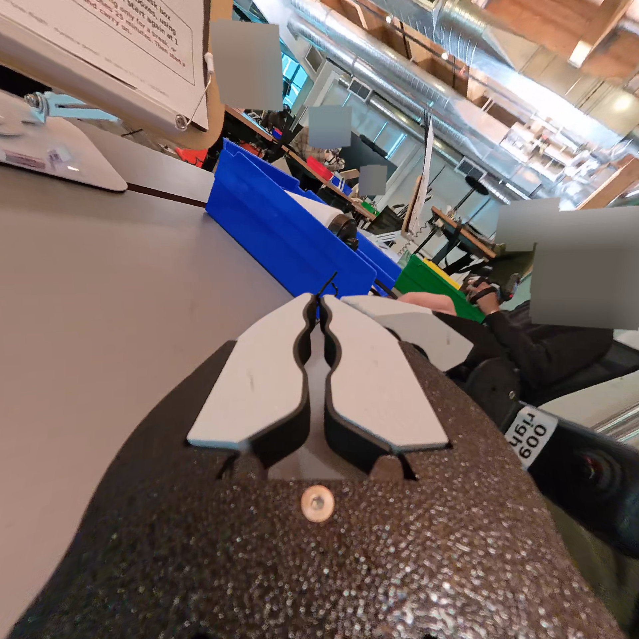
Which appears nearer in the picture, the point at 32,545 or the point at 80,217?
the point at 32,545

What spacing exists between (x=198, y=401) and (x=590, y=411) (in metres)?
4.528

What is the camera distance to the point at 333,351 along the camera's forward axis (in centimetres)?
9.8

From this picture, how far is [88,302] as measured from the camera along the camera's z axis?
17.8cm

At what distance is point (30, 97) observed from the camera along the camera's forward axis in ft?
0.933

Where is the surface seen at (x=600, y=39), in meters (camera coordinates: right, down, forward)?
(2.582, -2.576, 2.466)

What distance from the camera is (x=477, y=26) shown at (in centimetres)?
267.6

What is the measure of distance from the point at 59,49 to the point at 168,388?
0.233m

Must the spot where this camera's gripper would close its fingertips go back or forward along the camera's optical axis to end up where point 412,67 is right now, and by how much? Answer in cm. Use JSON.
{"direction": "forward", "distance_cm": 466.5}

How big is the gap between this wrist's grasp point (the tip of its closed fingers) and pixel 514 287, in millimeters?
1957

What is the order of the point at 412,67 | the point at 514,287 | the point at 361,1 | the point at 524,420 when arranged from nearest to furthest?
the point at 524,420 < the point at 514,287 < the point at 361,1 < the point at 412,67

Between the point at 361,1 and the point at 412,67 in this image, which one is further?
the point at 412,67

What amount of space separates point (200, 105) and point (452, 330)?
1.099ft

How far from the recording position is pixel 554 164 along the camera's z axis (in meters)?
4.338

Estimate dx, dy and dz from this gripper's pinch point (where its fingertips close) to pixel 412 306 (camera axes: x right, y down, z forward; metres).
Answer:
(0.056, 0.003, 0.017)

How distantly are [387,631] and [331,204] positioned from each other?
430.7 centimetres

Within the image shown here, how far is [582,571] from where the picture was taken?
0.722 ft

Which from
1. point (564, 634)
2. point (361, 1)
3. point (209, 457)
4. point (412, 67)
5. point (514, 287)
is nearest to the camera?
point (564, 634)

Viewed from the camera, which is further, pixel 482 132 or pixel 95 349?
pixel 482 132

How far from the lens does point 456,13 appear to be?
2.724 metres

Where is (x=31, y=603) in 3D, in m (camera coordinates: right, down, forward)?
(-0.093, 0.092, 0.087)

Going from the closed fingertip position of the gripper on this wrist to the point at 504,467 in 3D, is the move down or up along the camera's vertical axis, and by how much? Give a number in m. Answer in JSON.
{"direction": "down", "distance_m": 0.043}

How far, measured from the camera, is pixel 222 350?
0.296 feet

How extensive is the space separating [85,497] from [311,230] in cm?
29.9

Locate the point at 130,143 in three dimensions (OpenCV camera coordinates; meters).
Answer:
(-0.305, -0.284, 0.432)

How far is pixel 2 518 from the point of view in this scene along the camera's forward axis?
0.095 meters

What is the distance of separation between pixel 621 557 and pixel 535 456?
0.190m
